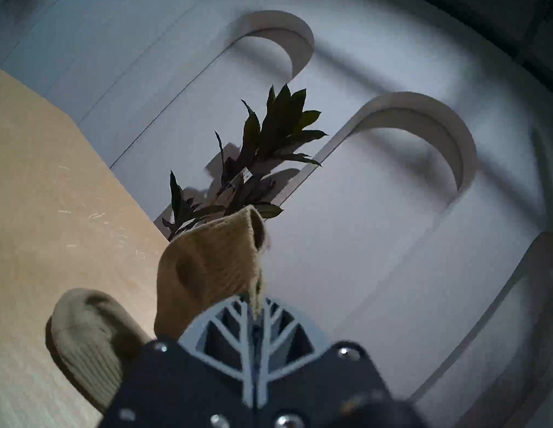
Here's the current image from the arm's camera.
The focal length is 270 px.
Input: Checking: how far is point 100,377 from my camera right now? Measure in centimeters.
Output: Around 11.9cm
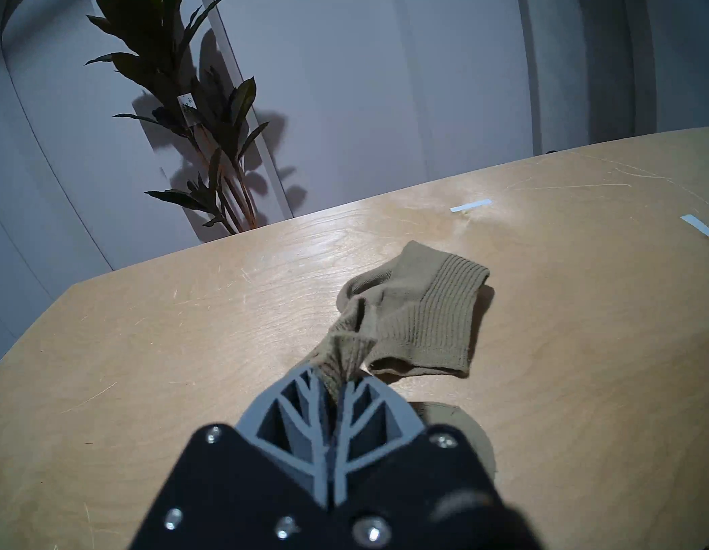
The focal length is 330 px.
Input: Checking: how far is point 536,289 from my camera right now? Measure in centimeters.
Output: Around 23.1cm
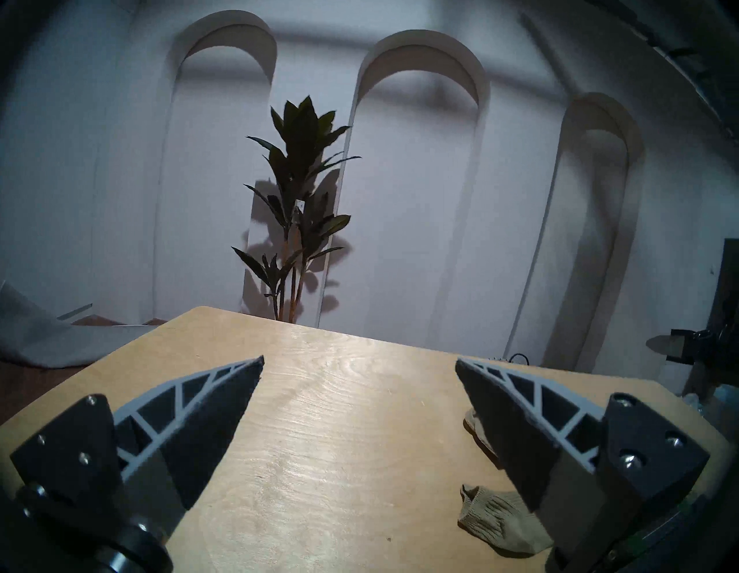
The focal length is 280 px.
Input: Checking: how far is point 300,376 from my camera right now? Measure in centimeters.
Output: Around 42.3cm
